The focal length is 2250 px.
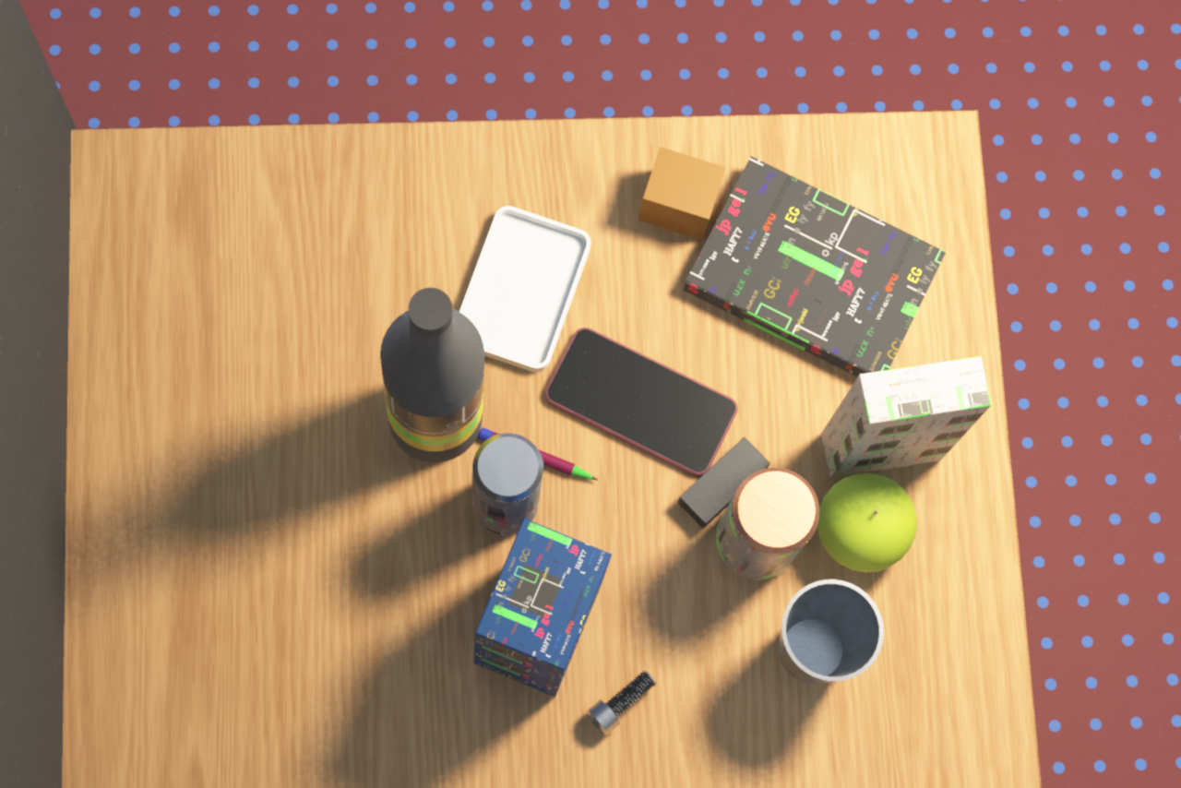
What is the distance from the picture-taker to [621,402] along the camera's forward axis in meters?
1.819

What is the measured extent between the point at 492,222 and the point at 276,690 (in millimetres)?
421

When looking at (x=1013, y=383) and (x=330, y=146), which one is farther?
(x=1013, y=383)

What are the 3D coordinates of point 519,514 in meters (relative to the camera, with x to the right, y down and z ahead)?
(-0.054, 0.092, 1.721)

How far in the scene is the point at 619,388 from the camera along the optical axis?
182.2 cm

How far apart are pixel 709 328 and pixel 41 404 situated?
53.9 cm

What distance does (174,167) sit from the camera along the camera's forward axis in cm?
185.7

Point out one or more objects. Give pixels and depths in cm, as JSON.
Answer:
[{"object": "can", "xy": [506, 483], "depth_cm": 166.8}, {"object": "bolt", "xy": [619, 703], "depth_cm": 174.6}]

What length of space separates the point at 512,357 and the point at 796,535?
290 millimetres

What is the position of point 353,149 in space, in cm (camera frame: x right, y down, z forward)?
(-19.7, -20.4, 187.0)

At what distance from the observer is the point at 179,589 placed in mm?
1769

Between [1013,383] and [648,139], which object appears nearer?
[648,139]

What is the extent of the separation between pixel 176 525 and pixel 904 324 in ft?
1.992

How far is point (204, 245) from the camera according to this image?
1841mm

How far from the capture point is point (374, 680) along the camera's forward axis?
1.759 metres

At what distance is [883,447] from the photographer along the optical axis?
1.739m

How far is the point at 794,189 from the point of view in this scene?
73.08 inches
